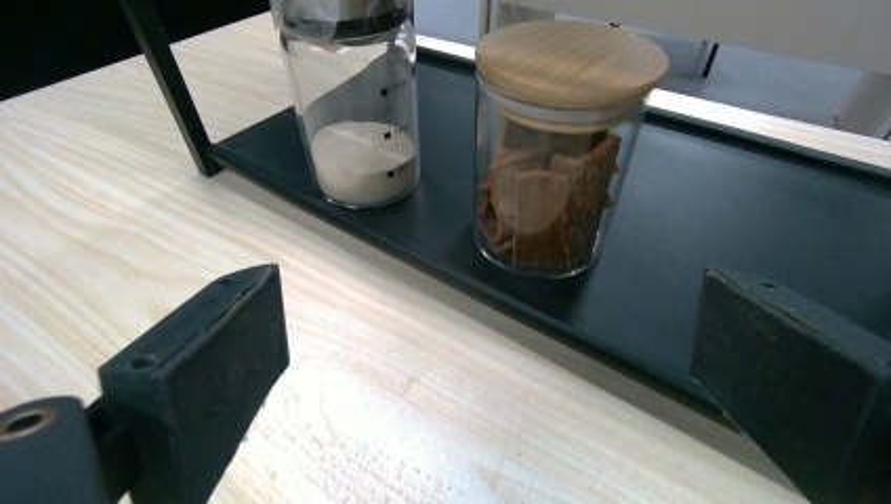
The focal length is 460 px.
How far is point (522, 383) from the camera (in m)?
0.177
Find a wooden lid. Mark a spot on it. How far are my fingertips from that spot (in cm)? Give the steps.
Where the fingertips would meet: at (480, 278), depth ≈ 11.2 cm
Wooden lid: at (570, 64), depth ≈ 15.6 cm
Ahead = object depth - fingertip depth = 15.6 - 11.2 = 4.4 cm
Right of the fingertips ≈ 3.4 cm
Down from the fingertips ≈ -7.1 cm
Total distance = √(ahead² + right² + down²) = √(4.4² + 3.4² + (-7.1)²) = 9.0 cm
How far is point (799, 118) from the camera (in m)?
1.655
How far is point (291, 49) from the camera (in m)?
0.187
